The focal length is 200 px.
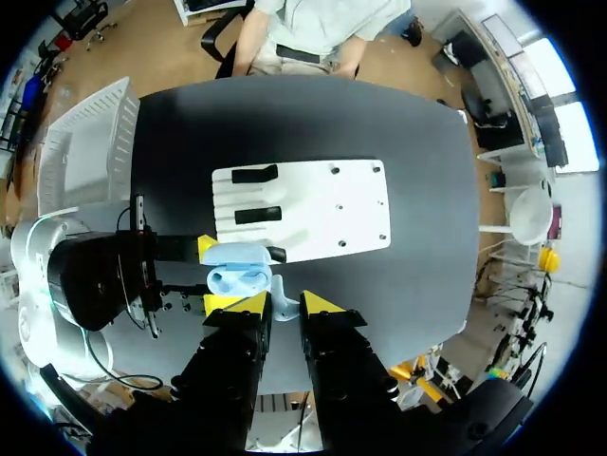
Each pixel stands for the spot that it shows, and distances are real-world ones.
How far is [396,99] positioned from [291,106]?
9.70 inches

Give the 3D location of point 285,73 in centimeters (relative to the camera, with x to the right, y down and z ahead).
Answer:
(-2.2, -49.2, 53.6)

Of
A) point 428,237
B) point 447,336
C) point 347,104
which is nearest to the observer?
point 347,104

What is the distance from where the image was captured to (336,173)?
319mm

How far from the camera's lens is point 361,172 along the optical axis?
0.328m

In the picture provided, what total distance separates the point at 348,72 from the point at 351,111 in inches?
13.97

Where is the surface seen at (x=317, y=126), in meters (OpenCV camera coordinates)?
(0.043, -0.167, 0.324)

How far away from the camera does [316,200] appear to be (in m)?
0.319

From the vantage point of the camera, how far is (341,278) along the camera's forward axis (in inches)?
13.27

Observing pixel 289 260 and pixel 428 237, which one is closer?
pixel 289 260

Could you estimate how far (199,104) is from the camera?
0.972 ft

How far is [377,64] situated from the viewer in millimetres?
1113

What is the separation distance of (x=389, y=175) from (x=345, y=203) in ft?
0.372

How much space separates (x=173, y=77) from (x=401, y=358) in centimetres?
187.5

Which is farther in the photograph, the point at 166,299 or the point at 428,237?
the point at 428,237

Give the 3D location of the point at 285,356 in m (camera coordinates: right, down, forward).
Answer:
(-0.013, 0.264, 0.329)

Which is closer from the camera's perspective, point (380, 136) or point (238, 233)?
point (238, 233)

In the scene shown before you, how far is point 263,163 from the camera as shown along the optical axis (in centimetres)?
31.5

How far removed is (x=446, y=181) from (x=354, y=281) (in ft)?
1.064

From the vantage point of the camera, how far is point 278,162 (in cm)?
31.8

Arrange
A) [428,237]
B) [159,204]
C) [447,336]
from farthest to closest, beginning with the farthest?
[447,336]
[428,237]
[159,204]

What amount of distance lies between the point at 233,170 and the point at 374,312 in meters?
0.364

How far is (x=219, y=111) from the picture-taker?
302mm
